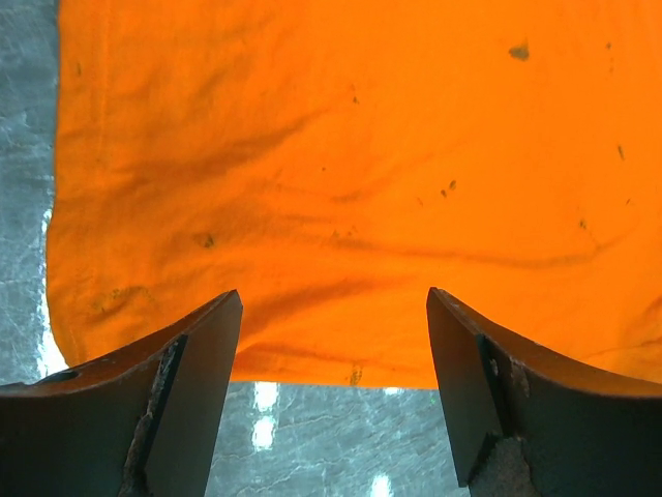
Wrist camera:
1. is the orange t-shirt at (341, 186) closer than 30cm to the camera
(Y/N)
Y
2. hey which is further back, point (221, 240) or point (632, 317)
point (632, 317)
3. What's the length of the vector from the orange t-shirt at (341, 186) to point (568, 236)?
21.8cm
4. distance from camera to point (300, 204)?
23.7cm
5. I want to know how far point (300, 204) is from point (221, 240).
5.0cm
